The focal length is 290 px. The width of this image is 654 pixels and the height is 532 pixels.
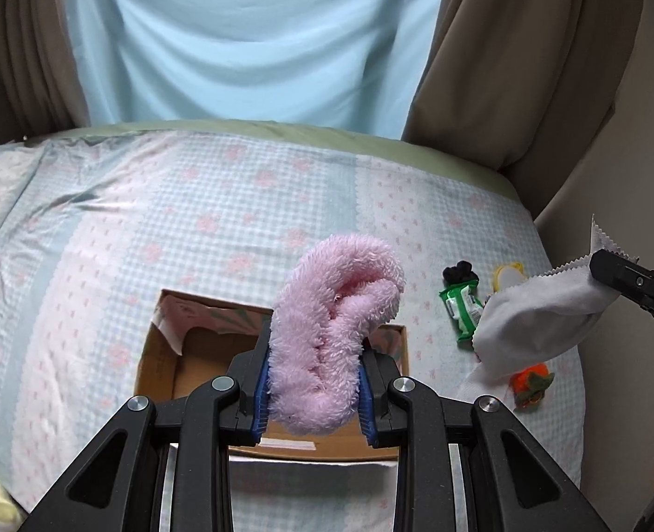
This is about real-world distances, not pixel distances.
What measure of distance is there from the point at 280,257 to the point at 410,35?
772 millimetres

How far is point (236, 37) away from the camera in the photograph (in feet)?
2.100

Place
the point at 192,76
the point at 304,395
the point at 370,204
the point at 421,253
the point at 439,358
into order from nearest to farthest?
the point at 304,395 → the point at 439,358 → the point at 421,253 → the point at 370,204 → the point at 192,76

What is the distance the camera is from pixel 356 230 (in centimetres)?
54.2

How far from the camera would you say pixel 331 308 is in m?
0.096

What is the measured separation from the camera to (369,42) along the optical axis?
665 mm

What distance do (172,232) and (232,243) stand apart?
0.123 metres

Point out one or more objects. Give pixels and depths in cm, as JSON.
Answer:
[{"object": "fluffy pink cloth", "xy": [337, 318], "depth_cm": 9.4}, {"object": "open cardboard box", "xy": [184, 360], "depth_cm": 36.5}]

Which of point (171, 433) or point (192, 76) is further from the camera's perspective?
point (192, 76)

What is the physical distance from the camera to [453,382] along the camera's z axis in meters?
0.414

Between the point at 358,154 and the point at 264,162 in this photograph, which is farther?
the point at 358,154

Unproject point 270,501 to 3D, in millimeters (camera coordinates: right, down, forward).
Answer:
(-73, 322, 286)

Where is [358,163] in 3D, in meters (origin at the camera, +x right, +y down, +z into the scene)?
(0.075, -0.239, 0.639)

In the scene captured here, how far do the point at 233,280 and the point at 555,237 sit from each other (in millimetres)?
961

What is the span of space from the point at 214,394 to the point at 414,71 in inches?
38.58

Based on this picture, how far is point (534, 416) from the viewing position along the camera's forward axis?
0.381 m

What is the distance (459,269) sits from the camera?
48.4cm

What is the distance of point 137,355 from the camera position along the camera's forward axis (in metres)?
0.357
